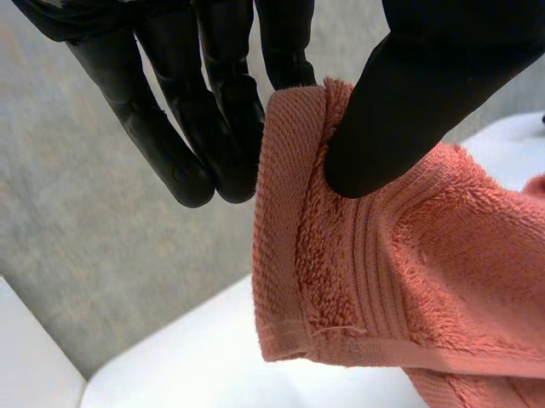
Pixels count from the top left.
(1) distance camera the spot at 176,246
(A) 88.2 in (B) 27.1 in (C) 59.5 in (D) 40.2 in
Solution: (B)
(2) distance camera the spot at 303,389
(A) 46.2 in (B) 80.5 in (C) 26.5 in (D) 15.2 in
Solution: (D)
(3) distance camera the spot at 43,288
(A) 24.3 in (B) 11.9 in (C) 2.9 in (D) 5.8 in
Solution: (A)
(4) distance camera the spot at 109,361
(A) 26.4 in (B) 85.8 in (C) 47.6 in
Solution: (A)
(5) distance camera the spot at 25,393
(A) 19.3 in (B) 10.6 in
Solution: (A)
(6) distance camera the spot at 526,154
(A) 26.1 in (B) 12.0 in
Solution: (A)
